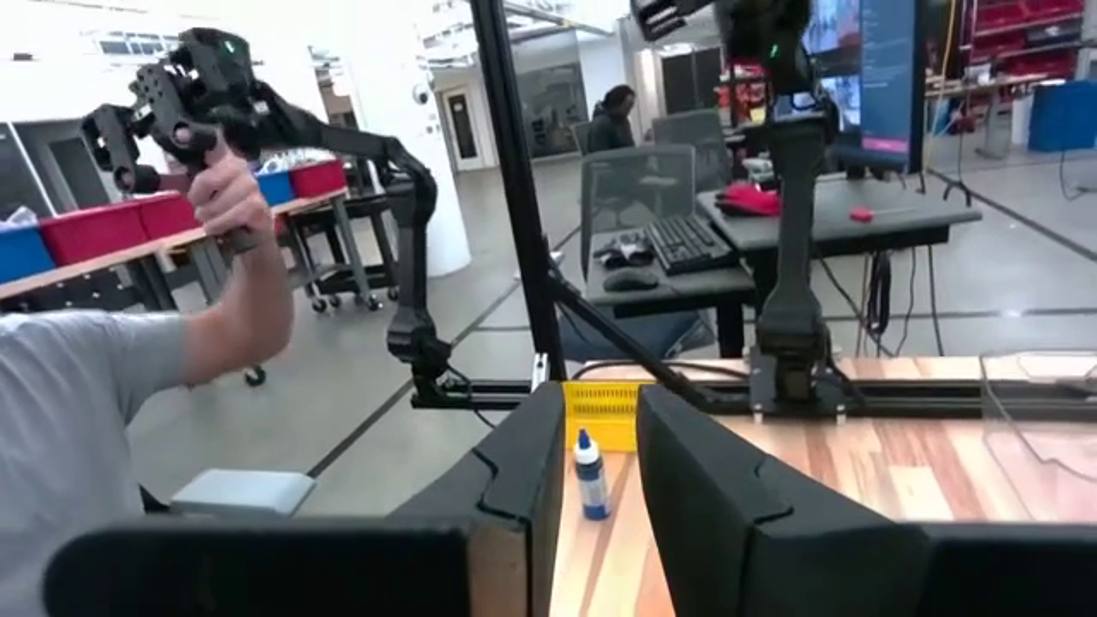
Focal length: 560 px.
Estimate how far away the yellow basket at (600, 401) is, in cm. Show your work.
Physical size: about 9.8 cm
Edges: (605, 383), (605, 449)
Size in pixels = 449 - 383 = 66 px
Distance = focal length * physical size / size in pixels = 560 * 9.8 / 66 = 83.2 cm
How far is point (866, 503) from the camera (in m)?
0.621
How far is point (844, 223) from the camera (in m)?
1.142
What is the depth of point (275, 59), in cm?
456.6
